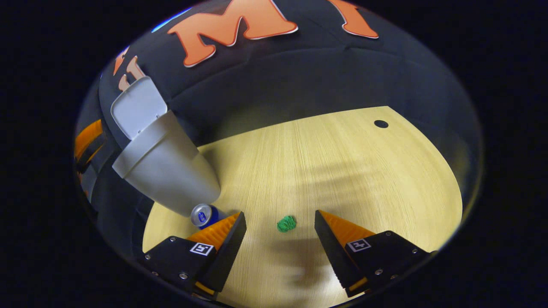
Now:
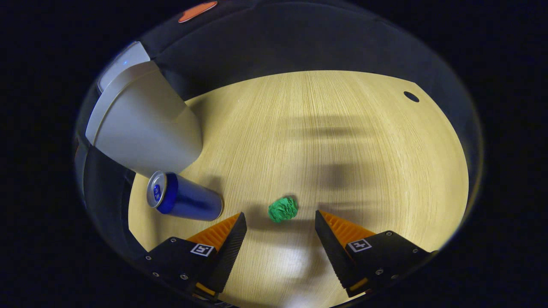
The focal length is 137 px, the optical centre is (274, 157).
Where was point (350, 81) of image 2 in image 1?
[328, 125]
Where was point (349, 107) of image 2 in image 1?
[328, 149]
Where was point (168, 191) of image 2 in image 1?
[212, 217]
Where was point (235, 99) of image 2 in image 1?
[241, 150]
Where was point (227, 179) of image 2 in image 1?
[244, 212]
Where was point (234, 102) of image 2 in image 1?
[241, 153]
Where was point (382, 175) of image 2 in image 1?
[356, 194]
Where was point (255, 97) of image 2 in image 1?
[257, 149]
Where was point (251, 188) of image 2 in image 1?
[264, 216]
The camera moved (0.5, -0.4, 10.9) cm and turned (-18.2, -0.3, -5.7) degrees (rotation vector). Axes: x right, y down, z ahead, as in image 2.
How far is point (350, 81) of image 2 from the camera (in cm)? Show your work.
Match in image 1: (328, 125)
Lens distortion: too large to triangulate
Estimated depth ≈ 27.5 cm
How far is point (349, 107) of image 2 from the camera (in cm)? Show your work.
Match in image 1: (328, 149)
Lens distortion: too large to triangulate
Estimated depth ≈ 23.9 cm
